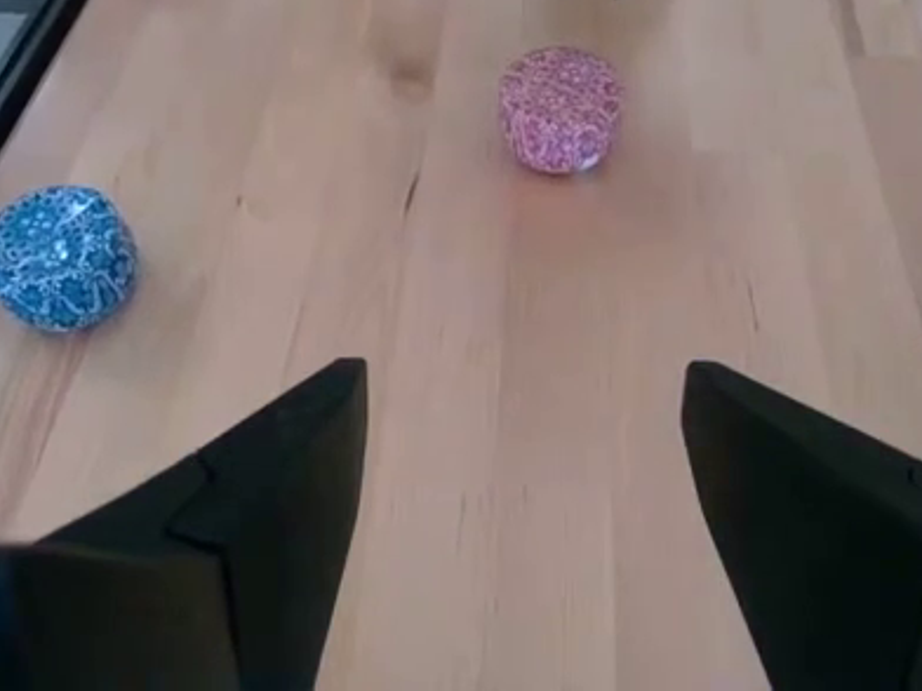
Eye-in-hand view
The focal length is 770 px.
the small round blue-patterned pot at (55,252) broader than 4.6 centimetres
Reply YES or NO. YES
